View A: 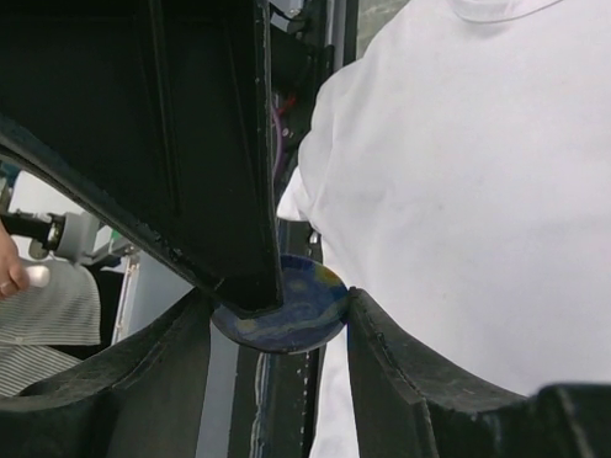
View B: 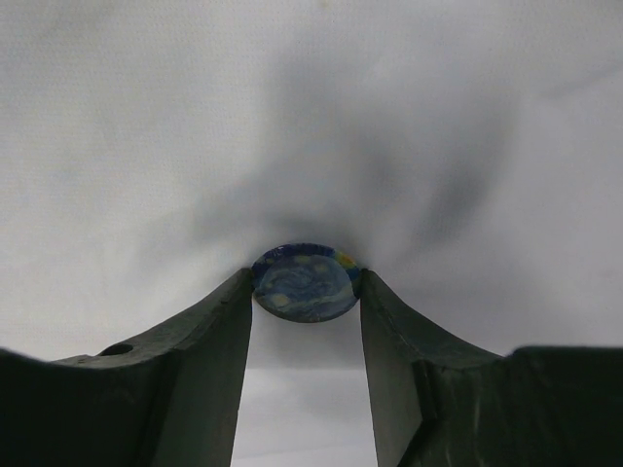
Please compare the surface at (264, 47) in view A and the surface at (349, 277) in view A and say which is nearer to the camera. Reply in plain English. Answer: Looks like the surface at (264, 47) in view A.
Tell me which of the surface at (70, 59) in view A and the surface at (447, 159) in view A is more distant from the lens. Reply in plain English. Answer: The farther one is the surface at (447, 159) in view A.
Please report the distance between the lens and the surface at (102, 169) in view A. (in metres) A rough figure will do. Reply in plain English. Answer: I'd say 0.10 m.
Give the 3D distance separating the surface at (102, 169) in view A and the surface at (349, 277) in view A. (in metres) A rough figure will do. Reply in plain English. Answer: Somewhere around 0.33 m.
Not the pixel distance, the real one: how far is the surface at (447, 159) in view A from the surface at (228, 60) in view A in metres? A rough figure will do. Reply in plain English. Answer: Roughly 0.28 m.
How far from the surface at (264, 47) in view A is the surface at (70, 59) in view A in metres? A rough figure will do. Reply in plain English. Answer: Roughly 0.04 m.
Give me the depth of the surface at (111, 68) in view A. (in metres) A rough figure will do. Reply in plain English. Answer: 0.10 m from the camera.
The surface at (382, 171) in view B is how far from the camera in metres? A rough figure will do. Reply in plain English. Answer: I'd estimate 0.12 m.
